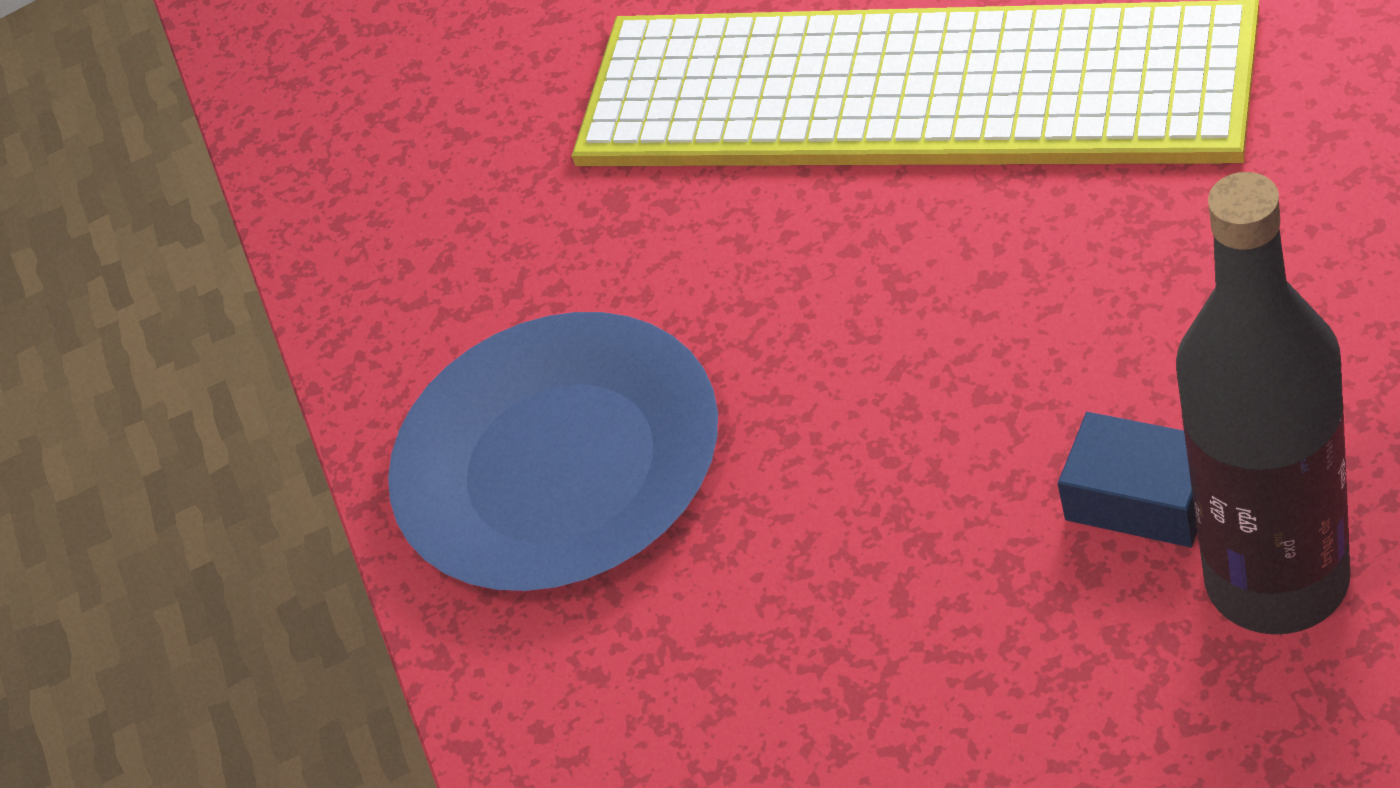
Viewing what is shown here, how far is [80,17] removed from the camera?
10.693ft

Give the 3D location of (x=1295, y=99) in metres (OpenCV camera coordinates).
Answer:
(0.367, -0.181, 1.452)

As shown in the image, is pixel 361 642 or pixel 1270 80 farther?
pixel 361 642

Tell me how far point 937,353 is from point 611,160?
0.283m

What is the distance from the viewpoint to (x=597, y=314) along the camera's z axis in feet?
4.766

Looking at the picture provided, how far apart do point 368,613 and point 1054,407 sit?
130.6 cm

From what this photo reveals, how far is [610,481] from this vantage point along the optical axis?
139.3 centimetres

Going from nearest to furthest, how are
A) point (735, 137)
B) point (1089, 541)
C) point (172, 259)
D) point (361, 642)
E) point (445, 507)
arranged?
point (1089, 541), point (445, 507), point (735, 137), point (361, 642), point (172, 259)

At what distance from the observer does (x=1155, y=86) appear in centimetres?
146.3

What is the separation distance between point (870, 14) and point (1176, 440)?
16.75 inches

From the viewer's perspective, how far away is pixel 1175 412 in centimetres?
133.1

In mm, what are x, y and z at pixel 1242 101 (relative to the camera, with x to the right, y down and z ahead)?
(332, -179, 1442)

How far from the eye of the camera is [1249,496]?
113.6 centimetres

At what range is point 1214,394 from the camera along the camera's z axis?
3.583 feet

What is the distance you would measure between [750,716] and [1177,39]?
1.729 feet

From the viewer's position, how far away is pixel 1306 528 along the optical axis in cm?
115.8

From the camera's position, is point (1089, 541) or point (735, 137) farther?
point (735, 137)
